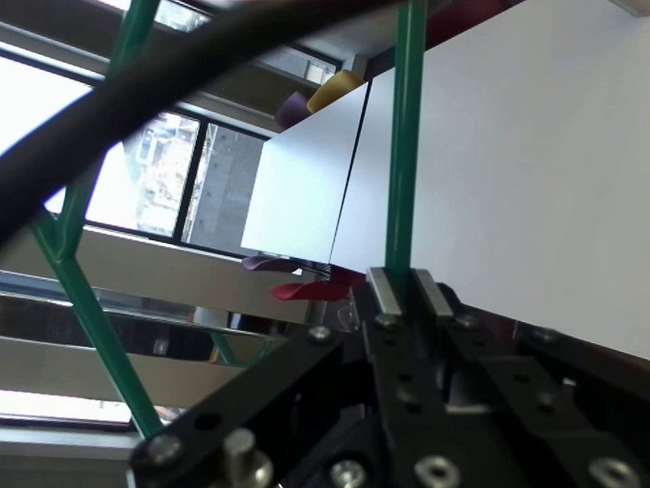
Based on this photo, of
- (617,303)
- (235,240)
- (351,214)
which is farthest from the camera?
(235,240)

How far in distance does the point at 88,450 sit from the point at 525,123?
376.5 cm

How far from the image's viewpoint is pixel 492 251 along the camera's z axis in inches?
41.74

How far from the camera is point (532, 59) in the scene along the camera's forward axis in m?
1.086

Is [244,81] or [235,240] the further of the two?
[235,240]

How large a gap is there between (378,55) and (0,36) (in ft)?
7.481

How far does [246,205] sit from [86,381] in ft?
5.356

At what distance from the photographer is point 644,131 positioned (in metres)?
0.806

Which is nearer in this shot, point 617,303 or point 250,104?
point 617,303

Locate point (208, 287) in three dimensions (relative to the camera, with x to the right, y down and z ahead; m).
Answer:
(-0.759, 0.281, 2.998)

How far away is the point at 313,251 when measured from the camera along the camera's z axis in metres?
2.015

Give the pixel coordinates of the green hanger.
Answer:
(405,149)

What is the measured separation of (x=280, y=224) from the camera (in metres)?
2.525

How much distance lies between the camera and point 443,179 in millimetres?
1291

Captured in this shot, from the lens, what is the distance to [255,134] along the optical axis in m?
3.201

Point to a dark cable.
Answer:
(85,143)

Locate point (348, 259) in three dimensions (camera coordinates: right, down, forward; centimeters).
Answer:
(8.4, 5.8, 169.5)

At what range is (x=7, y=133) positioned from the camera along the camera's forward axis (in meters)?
2.768

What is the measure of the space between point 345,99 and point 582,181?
1359 mm
